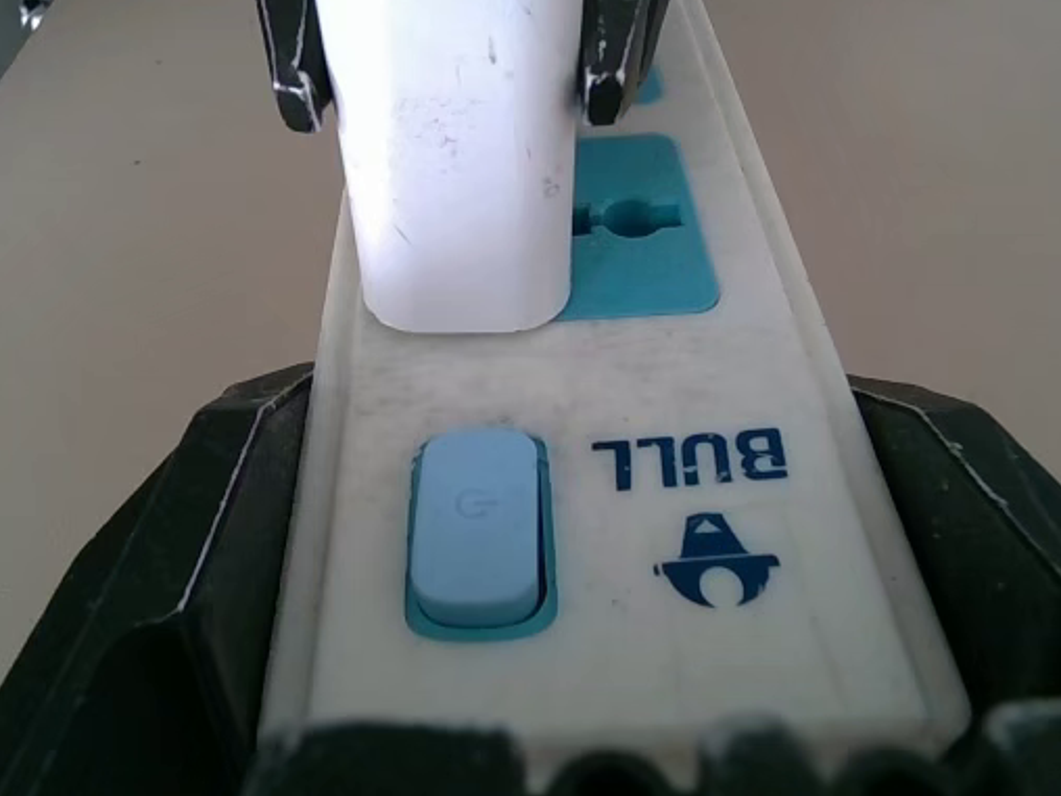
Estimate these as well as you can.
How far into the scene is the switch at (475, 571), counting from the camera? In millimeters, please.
71 mm from the camera.
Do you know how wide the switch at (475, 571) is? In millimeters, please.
I'd put it at 11 mm.
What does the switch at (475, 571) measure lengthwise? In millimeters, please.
18 mm.
